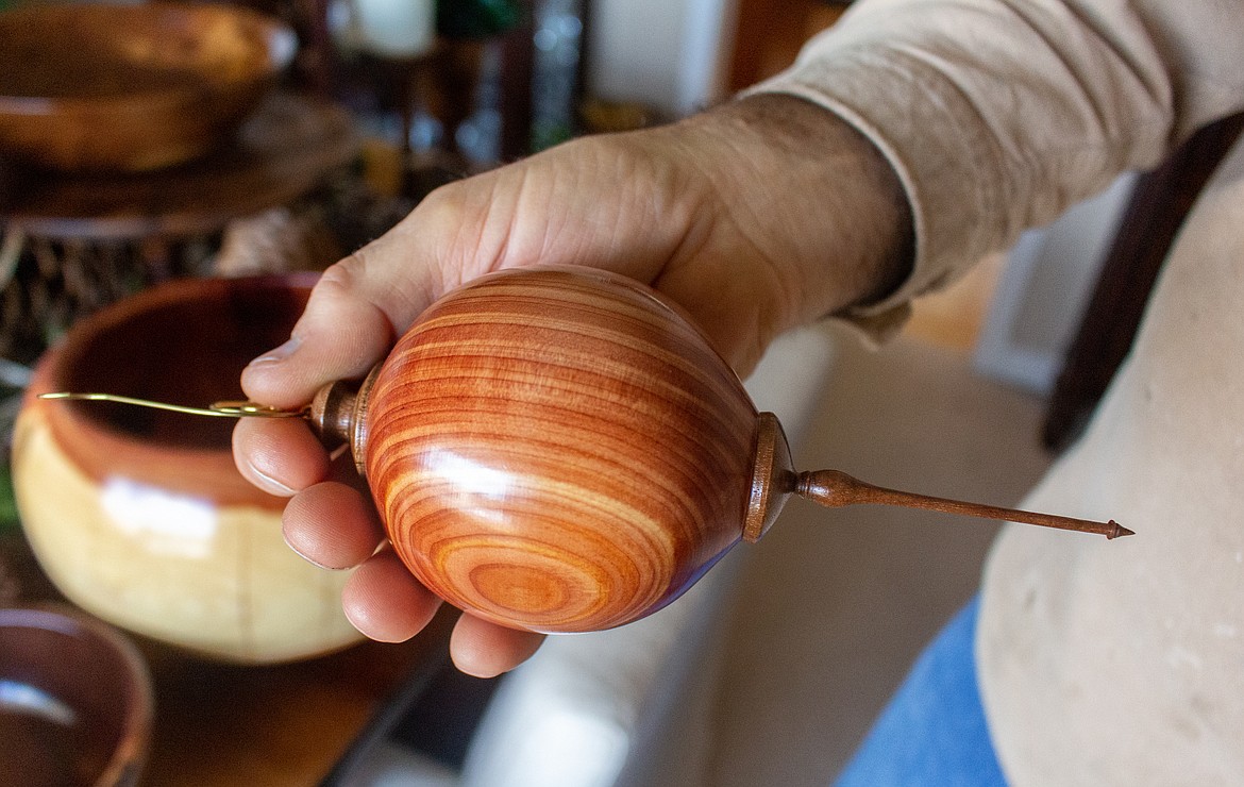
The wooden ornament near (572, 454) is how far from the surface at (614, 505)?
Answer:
1.4 cm
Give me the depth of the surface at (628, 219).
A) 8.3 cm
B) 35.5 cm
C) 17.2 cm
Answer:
B
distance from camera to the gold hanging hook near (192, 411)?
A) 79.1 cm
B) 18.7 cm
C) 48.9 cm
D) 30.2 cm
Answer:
D
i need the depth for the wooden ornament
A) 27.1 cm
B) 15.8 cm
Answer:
A
